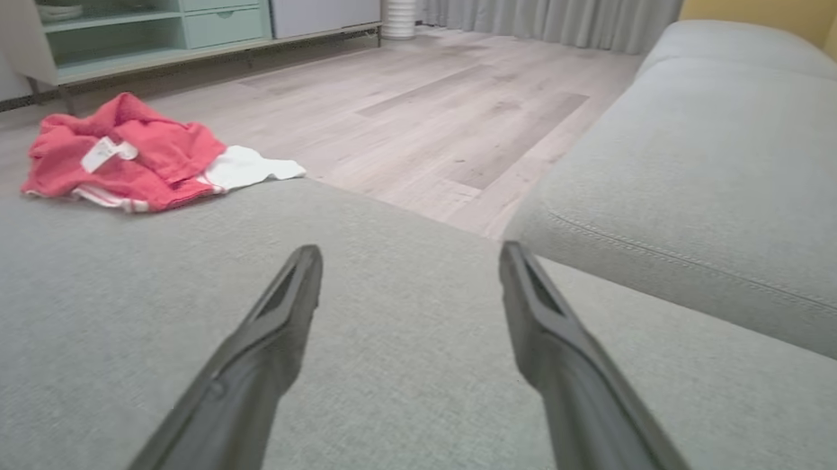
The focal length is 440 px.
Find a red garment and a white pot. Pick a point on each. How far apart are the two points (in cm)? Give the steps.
Red garment: pixel (177, 148), depth ≈ 45.5 cm
White pot: pixel (397, 30), depth ≈ 317.8 cm
Offset across the image ≈ 132.3 cm
Depth offset = 317.8 − 45.5 = 272.3 cm
Total distance = √(offset across the image² + depth offset²) = √(132.3² + 272.3²) = 302.7 cm
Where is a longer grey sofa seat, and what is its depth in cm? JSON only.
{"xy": [30, 323], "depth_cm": 27.1}
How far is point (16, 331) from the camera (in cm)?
26.6
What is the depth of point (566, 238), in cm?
48.8
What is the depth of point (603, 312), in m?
0.30
